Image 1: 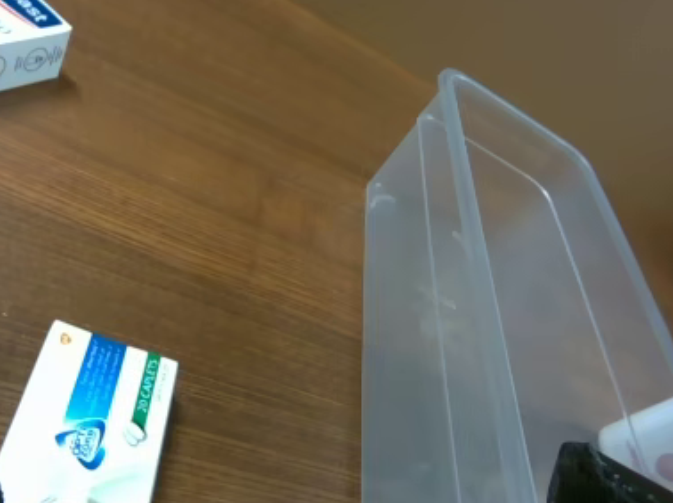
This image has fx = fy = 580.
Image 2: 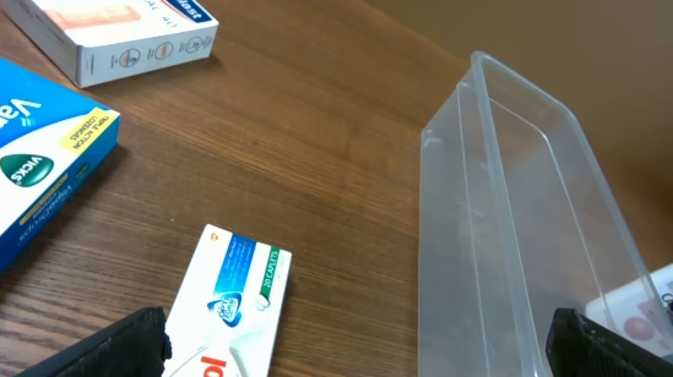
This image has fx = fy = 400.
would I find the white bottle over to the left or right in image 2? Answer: right
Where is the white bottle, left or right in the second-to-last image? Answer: right
